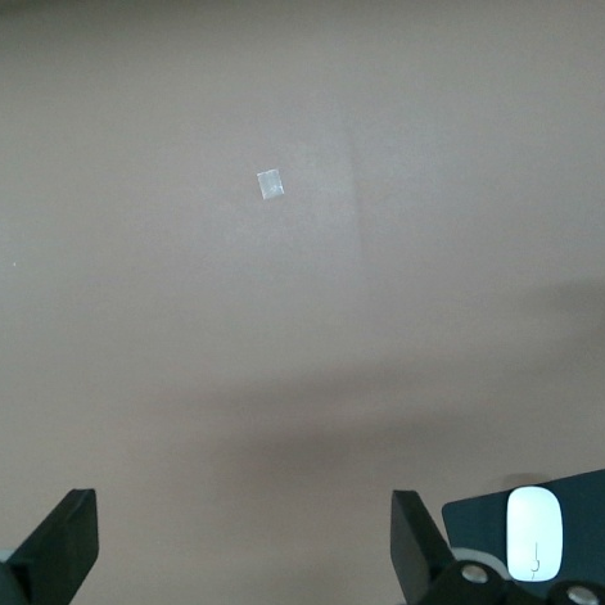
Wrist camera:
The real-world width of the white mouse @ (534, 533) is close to 58 millimeters.
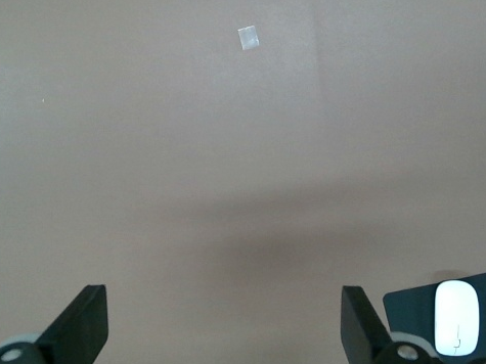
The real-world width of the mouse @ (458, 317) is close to 59 millimeters.
